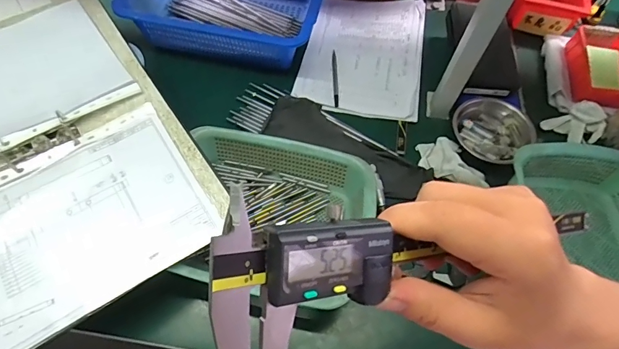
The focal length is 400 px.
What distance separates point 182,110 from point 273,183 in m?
0.33

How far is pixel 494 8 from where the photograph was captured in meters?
0.51

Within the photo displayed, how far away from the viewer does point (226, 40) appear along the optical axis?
2.265 ft

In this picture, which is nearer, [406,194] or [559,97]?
[406,194]

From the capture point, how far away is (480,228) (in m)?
0.17

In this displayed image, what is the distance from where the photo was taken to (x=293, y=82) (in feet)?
2.37

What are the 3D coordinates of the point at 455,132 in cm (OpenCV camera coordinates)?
(23.6, -6.8, 64.6)

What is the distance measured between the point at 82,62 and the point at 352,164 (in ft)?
1.49

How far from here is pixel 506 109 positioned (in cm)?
66.3

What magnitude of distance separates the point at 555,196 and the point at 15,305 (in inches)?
29.98

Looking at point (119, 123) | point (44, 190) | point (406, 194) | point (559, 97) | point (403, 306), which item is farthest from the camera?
point (559, 97)

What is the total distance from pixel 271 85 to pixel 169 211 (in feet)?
1.09

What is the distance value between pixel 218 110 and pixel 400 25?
1.315 feet

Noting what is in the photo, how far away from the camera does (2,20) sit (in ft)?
1.97

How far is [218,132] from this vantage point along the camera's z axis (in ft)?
1.93

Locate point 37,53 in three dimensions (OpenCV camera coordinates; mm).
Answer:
(-428, -191, 607)

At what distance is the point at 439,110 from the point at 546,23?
0.926 feet

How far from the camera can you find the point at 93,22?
0.62m

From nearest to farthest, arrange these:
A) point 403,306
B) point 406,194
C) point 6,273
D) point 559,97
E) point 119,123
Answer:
point 403,306, point 6,273, point 119,123, point 406,194, point 559,97

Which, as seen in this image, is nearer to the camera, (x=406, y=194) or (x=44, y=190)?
(x=44, y=190)

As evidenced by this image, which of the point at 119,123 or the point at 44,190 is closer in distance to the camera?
the point at 44,190

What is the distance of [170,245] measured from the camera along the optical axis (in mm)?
483

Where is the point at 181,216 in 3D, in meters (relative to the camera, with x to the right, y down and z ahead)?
(-0.163, 0.053, 0.500)
